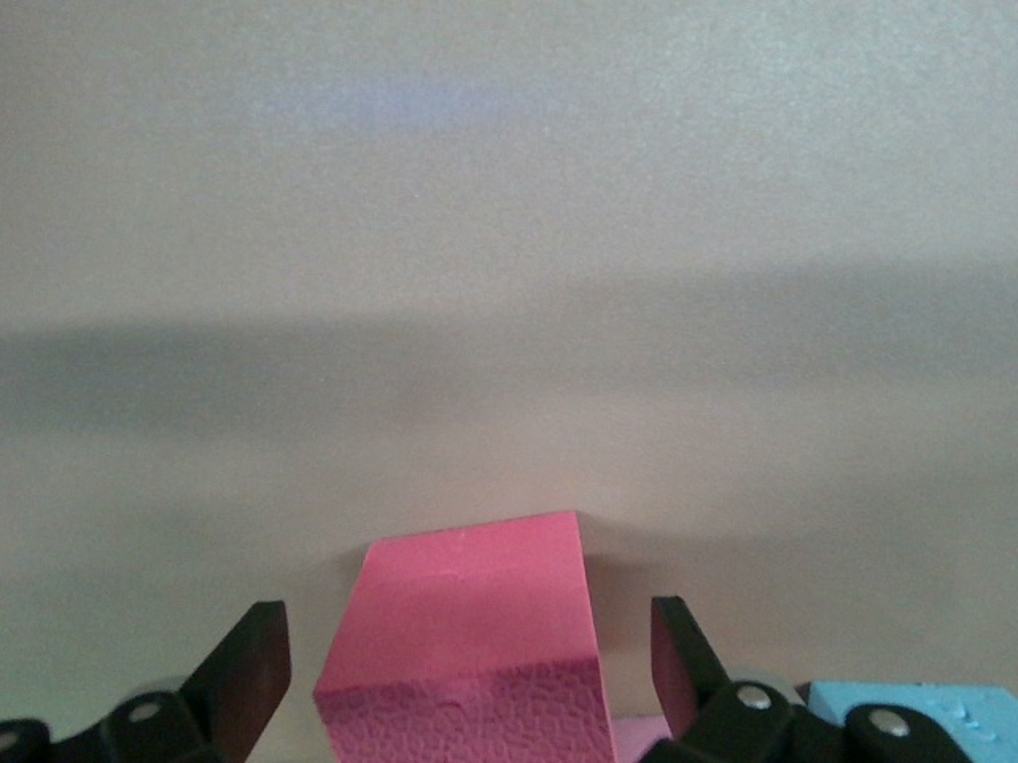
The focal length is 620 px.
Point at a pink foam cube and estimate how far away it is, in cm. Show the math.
Position in the image: (465, 660)
Opposite edges: (320, 678), (593, 636)
Span in pixels = sqrt((593 - 320)^2 + (678 - 636)^2) = 276 px
True span ≈ 5.9 cm
Depth = focal length * true span / span in pixels = 620 * 5.9 / 276 = 13.3 cm
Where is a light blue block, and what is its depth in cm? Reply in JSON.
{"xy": [977, 716], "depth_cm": 17.7}
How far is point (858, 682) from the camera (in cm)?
19.0
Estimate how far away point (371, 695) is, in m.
0.128
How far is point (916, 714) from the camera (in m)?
0.095
